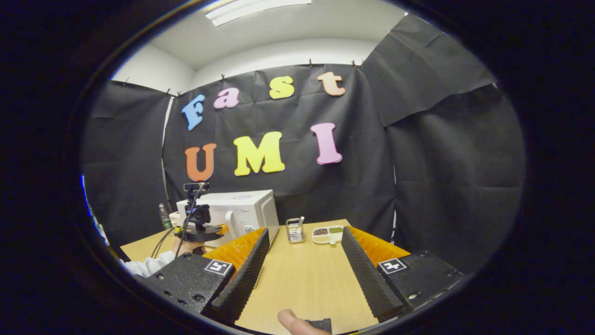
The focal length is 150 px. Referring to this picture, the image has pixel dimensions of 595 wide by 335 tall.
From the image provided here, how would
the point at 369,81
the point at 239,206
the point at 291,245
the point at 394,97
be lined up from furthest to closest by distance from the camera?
1. the point at 369,81
2. the point at 394,97
3. the point at 291,245
4. the point at 239,206

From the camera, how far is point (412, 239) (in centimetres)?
62.0

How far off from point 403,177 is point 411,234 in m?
0.414

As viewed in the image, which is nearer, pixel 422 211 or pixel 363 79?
pixel 422 211

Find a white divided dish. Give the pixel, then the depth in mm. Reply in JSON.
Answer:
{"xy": [327, 234], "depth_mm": 589}

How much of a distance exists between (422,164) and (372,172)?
353 millimetres

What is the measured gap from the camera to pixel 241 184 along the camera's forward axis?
0.917 metres

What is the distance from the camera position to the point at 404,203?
75.0 centimetres

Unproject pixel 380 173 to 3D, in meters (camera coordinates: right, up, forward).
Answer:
(0.540, -0.022, 0.874)

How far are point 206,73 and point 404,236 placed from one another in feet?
7.529

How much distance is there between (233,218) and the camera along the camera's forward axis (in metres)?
0.462

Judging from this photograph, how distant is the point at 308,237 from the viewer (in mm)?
605

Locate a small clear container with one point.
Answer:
[294,230]

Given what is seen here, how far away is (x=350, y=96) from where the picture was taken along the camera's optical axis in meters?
0.886

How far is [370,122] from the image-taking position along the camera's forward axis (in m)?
0.883

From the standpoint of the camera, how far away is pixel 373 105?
2.879 ft

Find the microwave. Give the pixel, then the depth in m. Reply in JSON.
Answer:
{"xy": [241, 209], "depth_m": 0.465}

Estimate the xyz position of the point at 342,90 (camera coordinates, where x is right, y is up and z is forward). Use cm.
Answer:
(31.7, 65.7, 90.6)

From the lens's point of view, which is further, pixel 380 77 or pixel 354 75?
pixel 354 75

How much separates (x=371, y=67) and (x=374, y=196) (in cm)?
107.6
